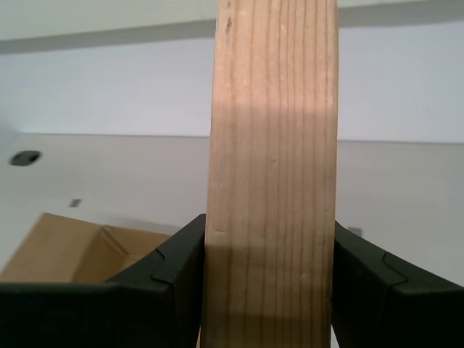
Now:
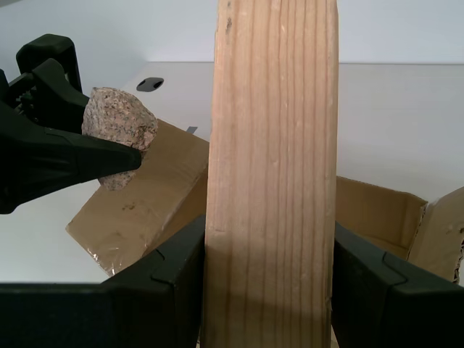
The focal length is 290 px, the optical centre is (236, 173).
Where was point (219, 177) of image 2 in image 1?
moved
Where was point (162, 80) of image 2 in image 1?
[38, 153]
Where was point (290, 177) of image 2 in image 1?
moved
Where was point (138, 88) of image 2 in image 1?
[11, 162]
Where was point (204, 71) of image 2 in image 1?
[84, 144]
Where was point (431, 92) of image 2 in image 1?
hidden
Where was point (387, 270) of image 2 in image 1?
on the gripper
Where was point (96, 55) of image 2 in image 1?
out of view
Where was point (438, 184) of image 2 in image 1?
hidden
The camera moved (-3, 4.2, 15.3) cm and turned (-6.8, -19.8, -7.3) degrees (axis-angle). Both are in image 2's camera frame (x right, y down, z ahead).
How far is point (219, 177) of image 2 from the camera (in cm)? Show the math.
Match in image 1: it moved, so can't triangulate
Depth by eye: about 7.8 cm
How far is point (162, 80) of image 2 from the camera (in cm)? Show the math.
Match in image 1: (38, 153)
Lens distortion: small
Without the rotation = (38, 153) rotated by (6.8, 19.8, 7.3) degrees = (164, 107)
Parallax in y = 107 - 80 = 27 px
Pixels from centre = 107 - 173 = -66 px
Depth = (focal length * move down - pixels from centre * move ahead) / parallax = (290 * 4.2 - (-66) * 15.3) / 27 = (1218 - (-1009.8)) / 27 = 2227.8 / 27 = 82.5 cm
